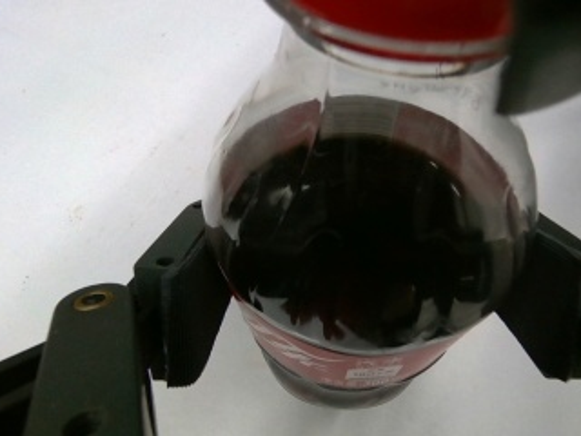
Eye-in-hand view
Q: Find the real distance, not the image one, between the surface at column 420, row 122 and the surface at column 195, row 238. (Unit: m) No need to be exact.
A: My estimate is 0.05 m.
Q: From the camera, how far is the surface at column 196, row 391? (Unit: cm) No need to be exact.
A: The surface at column 196, row 391 sits about 18 cm away.
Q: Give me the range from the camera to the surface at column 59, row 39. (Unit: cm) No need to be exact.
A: Approximately 32 cm.
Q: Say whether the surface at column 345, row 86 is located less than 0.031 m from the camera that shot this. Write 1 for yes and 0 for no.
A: 0
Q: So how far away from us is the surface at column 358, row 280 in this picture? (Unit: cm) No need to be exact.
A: It's 7 cm away.
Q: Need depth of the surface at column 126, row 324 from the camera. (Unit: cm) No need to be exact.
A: Around 7 cm.
